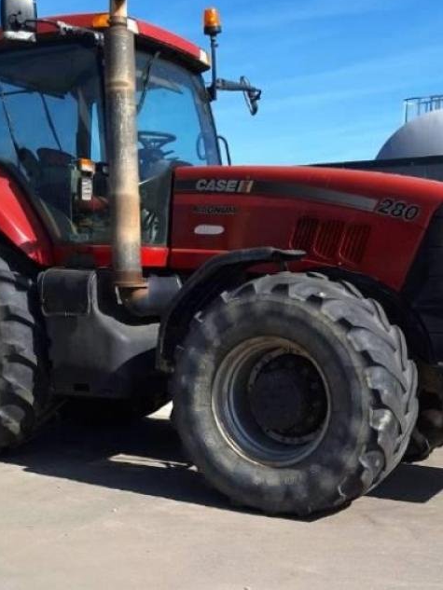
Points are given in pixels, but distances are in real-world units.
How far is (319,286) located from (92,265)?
1.66m

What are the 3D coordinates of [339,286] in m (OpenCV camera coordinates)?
(0.65, -0.04, 5.08)

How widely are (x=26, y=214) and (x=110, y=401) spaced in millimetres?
1688

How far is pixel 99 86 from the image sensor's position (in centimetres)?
595

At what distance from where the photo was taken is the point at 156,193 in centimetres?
600

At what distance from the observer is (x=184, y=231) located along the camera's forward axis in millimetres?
5924

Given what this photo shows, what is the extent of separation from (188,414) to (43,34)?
105 inches

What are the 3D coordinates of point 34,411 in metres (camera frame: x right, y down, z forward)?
(-1.22, 0.76, 5.86)

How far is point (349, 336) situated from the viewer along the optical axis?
4.79 meters

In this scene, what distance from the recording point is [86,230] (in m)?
5.97

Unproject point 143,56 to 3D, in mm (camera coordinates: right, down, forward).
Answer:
(-521, -1564, 6257)

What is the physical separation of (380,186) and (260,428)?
1533mm

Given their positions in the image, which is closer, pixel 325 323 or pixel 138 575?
pixel 138 575

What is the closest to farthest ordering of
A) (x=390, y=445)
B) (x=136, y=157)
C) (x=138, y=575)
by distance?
1. (x=138, y=575)
2. (x=390, y=445)
3. (x=136, y=157)

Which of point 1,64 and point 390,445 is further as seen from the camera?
point 1,64

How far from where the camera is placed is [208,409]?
5.22 metres

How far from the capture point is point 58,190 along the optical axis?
6.11 m

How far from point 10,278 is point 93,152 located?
3.18ft

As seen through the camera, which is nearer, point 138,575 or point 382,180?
point 138,575

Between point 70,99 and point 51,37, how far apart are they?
41 cm

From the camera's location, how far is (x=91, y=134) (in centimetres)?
598

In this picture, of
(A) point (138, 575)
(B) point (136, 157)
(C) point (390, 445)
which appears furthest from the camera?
(B) point (136, 157)

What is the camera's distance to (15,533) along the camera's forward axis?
448 centimetres
